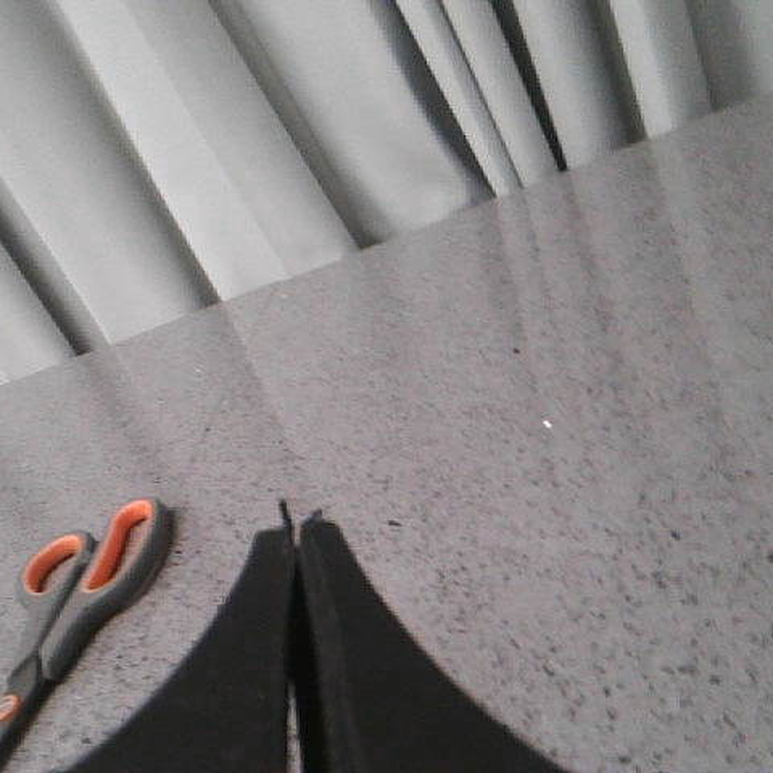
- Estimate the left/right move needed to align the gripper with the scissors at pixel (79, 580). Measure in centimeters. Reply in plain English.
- The sideways correction needed to align the end effector with the scissors at pixel (79, 580) is 9.7 cm left.
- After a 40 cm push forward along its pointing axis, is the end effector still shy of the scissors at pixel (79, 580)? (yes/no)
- no
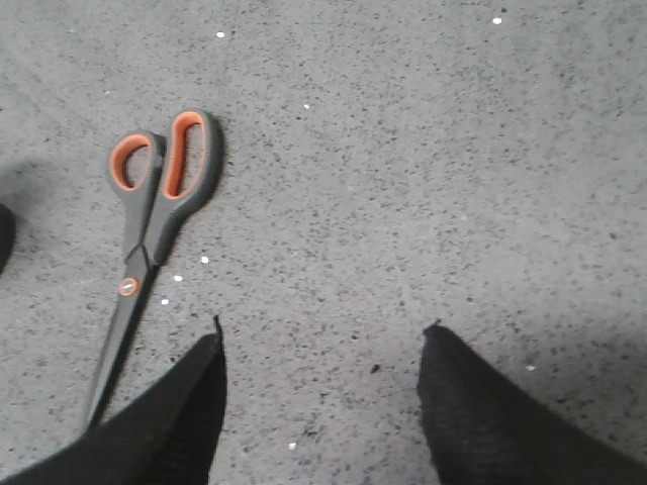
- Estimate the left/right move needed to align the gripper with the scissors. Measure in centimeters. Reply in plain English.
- The sideways correction needed to align the end effector with the scissors is 9.7 cm left.
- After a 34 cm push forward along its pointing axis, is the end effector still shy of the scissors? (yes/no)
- no
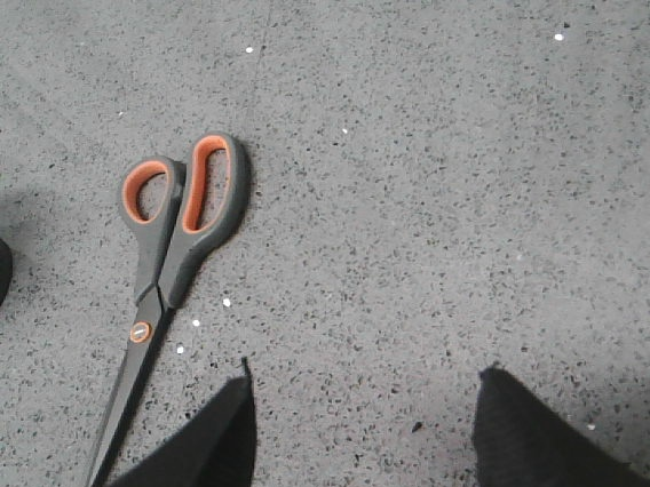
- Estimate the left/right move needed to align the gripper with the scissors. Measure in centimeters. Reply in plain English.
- The sideways correction needed to align the end effector with the scissors is 10.0 cm left.
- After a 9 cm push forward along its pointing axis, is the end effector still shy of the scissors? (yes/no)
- yes
